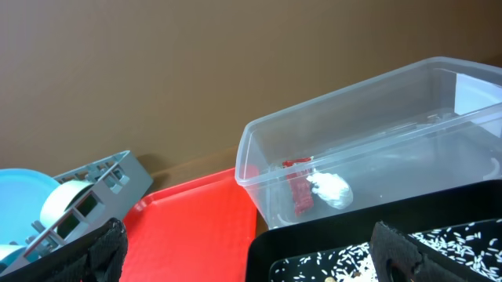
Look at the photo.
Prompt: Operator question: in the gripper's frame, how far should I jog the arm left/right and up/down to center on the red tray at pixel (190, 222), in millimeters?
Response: To center the red tray at pixel (190, 222) on the tool axis, the gripper moves 100 mm left and 239 mm down.

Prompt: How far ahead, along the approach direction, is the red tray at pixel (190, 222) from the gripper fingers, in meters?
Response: 0.265 m more.

